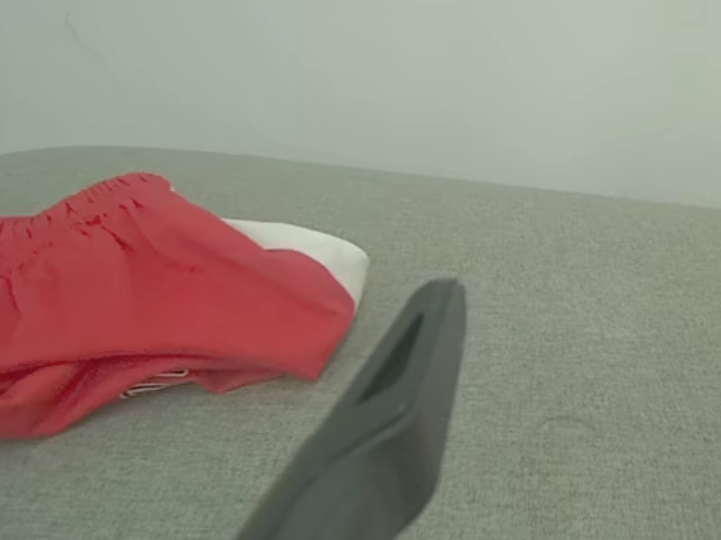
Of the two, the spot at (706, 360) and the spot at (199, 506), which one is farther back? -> the spot at (706, 360)
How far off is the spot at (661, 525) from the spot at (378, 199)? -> about 0.272 meters
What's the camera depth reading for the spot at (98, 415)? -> about 0.286 meters
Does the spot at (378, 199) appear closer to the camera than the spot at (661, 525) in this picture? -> no
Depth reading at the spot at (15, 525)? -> about 0.250 meters
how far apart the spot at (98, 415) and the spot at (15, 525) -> about 0.046 meters
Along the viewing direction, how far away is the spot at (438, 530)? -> about 0.232 meters
